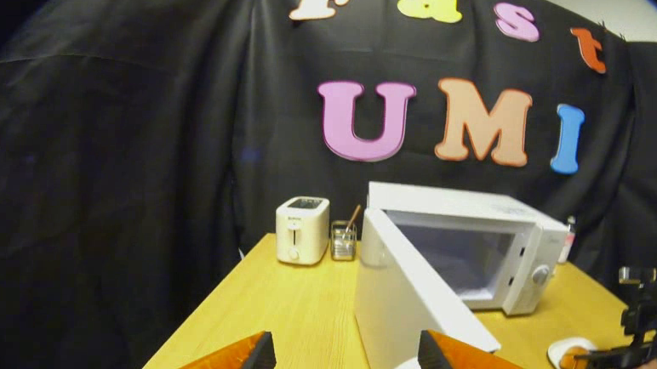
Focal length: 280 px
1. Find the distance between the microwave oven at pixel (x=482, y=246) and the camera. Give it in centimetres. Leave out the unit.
53.2
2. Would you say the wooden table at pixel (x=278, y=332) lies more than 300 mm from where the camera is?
Yes
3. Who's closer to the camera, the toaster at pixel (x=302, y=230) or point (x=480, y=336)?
point (x=480, y=336)
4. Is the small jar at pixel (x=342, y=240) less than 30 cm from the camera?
No
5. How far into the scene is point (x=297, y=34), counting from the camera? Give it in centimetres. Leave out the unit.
81.0
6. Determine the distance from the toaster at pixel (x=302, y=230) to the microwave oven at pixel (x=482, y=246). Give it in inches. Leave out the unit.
17.0
